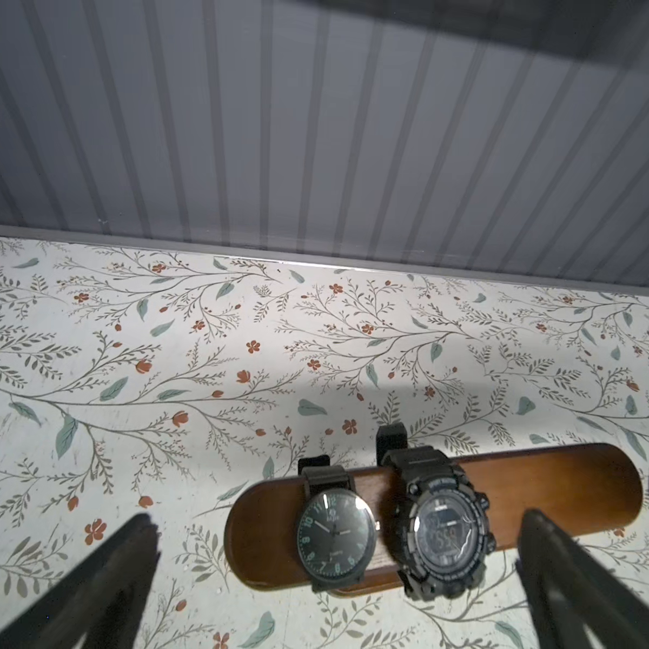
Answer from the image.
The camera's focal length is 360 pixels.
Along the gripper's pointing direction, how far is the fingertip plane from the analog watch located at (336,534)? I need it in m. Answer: 0.048 metres
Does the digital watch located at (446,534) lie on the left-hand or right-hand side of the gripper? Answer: right
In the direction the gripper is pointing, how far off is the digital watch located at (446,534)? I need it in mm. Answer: 50 millimetres
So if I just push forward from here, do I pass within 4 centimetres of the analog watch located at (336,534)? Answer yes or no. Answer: no
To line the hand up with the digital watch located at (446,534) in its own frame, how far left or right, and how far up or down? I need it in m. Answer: right 0.055 metres and down 0.073 metres
